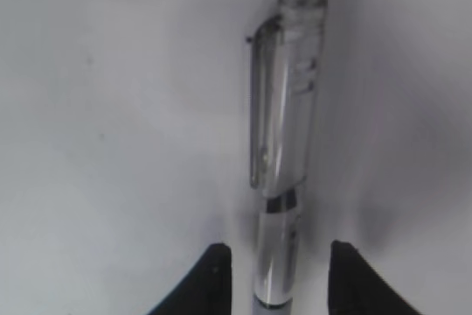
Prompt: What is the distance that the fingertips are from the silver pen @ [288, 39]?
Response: The gap is 0.065 meters.

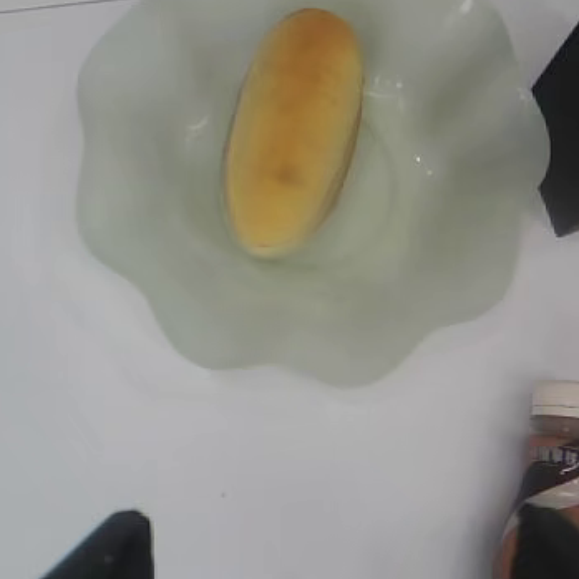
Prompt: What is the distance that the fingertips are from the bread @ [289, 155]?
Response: The gap is 0.268 meters.

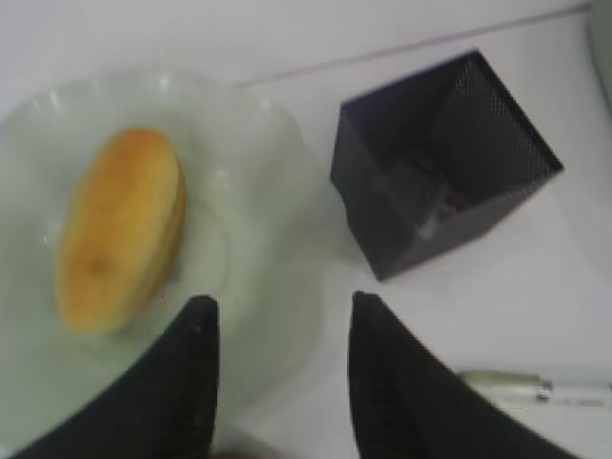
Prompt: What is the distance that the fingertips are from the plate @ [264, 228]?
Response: The gap is 0.216 meters.

